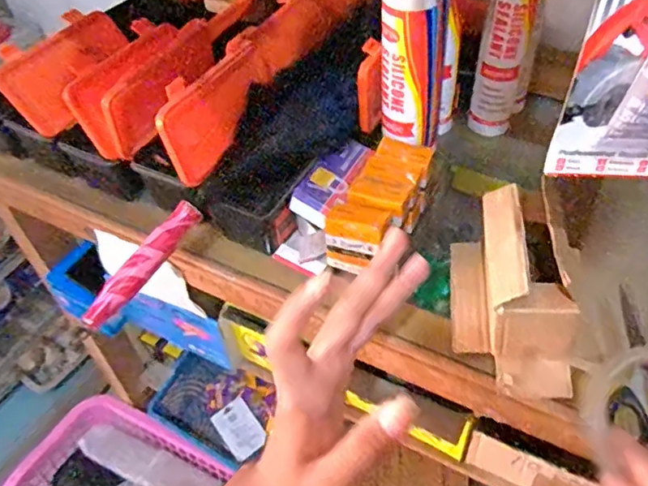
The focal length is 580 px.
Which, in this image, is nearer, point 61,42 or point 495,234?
point 495,234

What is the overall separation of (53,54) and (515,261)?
1.705 feet

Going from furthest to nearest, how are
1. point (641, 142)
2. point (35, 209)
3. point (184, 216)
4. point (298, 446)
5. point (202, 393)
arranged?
point (202, 393) > point (35, 209) > point (184, 216) > point (298, 446) > point (641, 142)

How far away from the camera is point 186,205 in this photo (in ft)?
1.580

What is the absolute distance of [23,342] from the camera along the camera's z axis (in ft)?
5.030

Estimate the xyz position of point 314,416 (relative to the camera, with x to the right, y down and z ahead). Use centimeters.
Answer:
(-0.4, 9.1, 31.3)

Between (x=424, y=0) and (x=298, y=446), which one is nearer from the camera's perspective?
(x=298, y=446)

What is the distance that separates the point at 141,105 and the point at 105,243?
162mm

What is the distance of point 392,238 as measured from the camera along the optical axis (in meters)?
0.326

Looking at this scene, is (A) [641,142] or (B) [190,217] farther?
(B) [190,217]

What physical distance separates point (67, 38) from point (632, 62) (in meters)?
0.572

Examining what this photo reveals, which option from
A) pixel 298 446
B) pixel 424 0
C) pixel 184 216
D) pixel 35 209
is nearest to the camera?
pixel 298 446

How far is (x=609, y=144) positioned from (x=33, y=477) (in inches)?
43.84

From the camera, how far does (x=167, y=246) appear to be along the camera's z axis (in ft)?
1.601

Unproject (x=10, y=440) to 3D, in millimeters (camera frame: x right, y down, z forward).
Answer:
(-830, 520, 1628)

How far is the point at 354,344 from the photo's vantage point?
344mm

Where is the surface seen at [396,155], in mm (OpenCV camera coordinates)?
(68, -82, 523)

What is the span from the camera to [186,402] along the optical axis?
1.011m

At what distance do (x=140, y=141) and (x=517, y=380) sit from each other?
395 mm

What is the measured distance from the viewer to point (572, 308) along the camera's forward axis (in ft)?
1.310

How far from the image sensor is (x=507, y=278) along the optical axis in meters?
0.416

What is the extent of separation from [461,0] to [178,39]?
0.272m

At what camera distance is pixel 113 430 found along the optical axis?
111.5 cm
